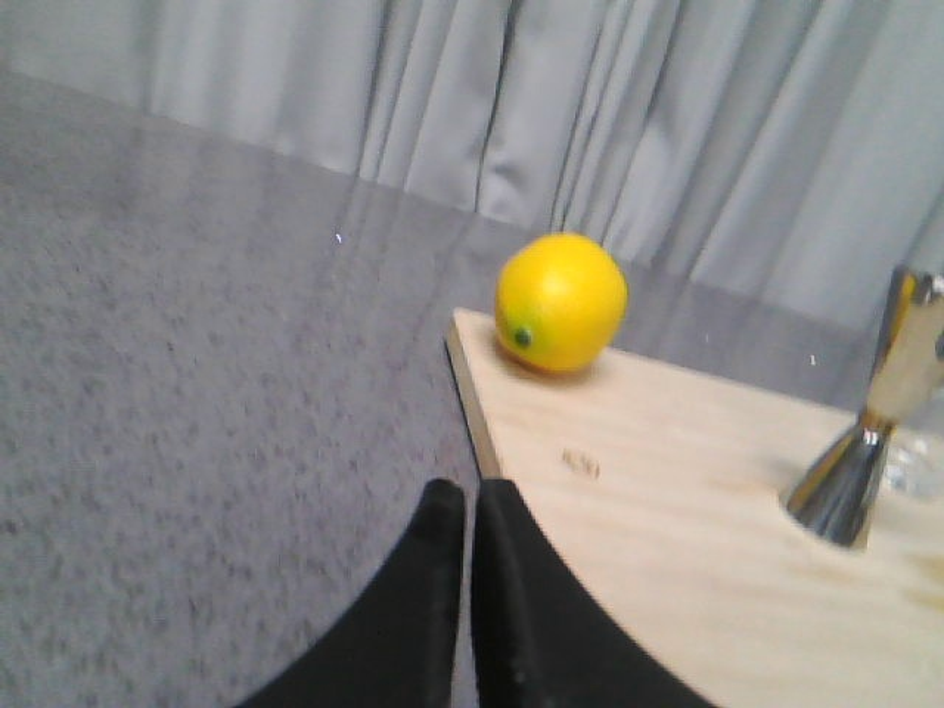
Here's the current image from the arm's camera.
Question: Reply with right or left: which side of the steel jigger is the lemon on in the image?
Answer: left

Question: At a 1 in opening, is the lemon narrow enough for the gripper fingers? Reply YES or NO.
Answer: NO

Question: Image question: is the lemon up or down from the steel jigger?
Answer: up

